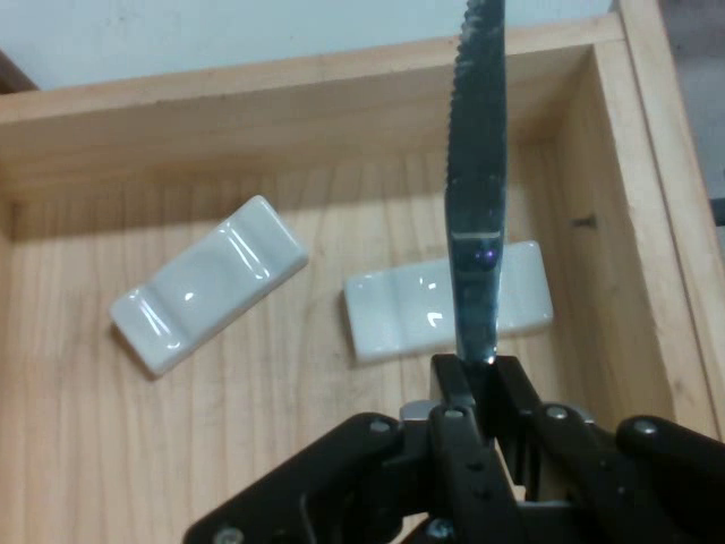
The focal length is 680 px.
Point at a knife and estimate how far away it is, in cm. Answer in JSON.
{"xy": [476, 170], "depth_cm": 16.2}
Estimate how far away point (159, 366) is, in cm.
37.5
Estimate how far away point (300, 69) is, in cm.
34.4
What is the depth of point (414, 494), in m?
0.134
